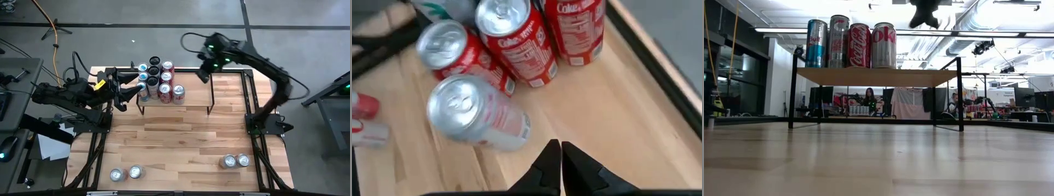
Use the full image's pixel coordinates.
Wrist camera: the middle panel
The width across the silver can near (476, 114) works out to 5.8 centimeters.
The camera sees the silver can near (476, 114) at a depth of 17.0 centimeters.
